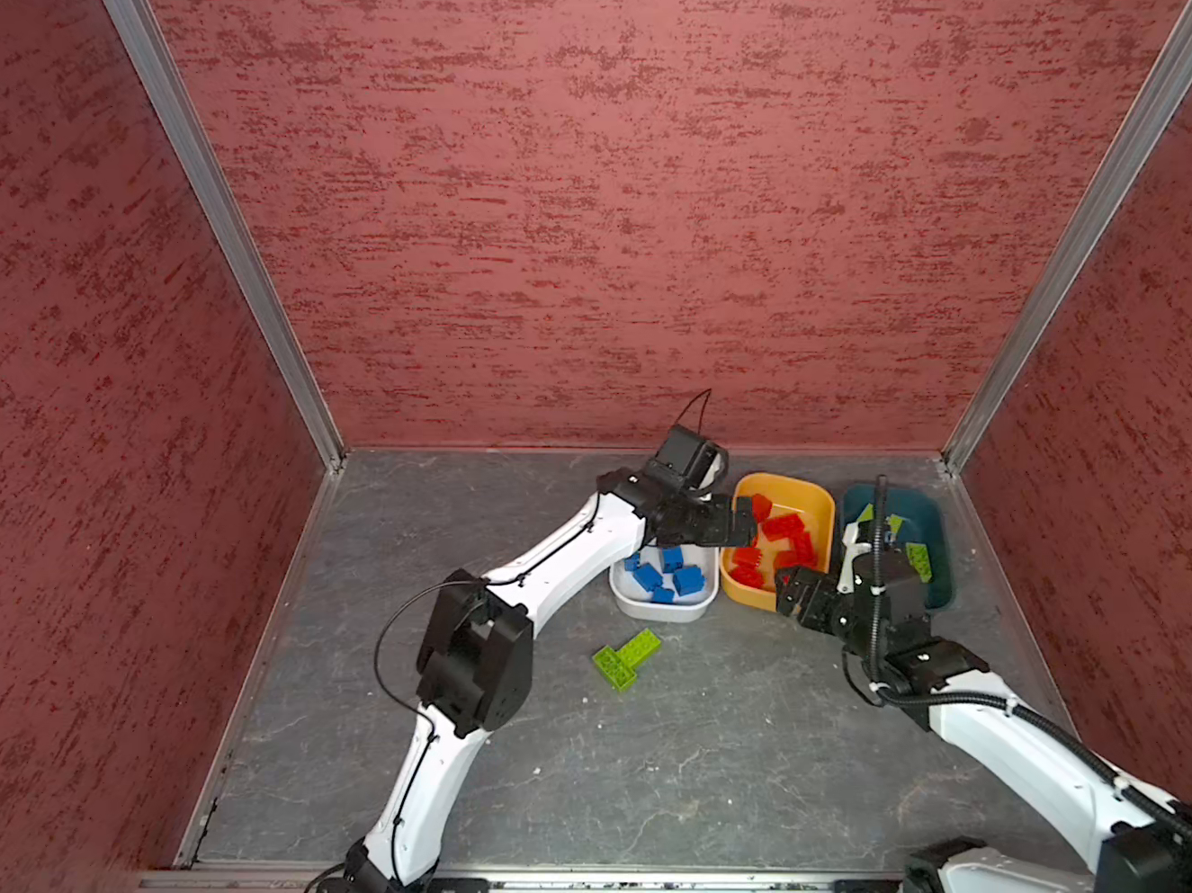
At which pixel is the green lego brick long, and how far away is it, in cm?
(639, 649), 96.3 cm
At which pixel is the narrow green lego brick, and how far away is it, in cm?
(613, 667), 94.6 cm
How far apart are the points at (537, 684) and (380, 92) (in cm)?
79.5
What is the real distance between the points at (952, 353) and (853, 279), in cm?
25.5
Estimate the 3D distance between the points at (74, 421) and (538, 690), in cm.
62.6
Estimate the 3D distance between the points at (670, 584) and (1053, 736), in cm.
59.6
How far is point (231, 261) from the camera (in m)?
0.945
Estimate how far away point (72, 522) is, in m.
0.672
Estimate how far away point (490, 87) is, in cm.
78.6
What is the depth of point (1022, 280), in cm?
100.6
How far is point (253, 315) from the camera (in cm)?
101.0
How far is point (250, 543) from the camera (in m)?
1.002
